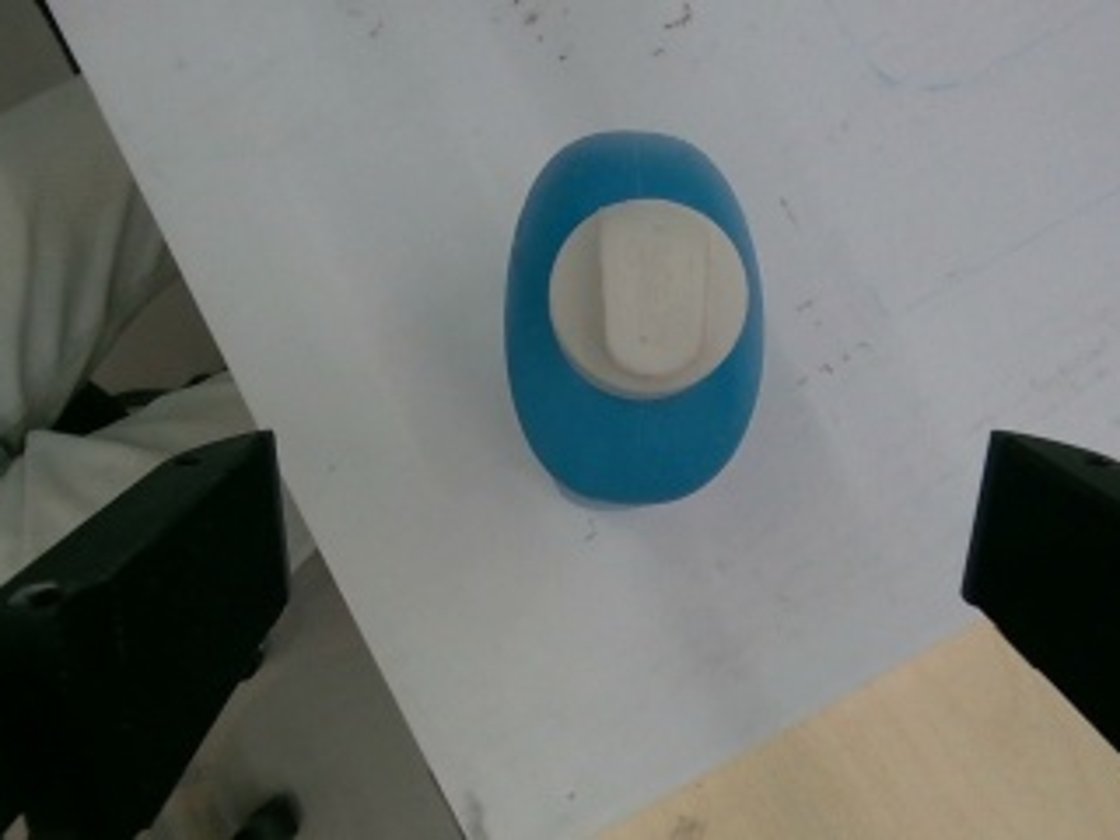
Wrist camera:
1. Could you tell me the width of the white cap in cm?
3.2 centimetres
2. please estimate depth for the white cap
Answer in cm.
11.7 centimetres
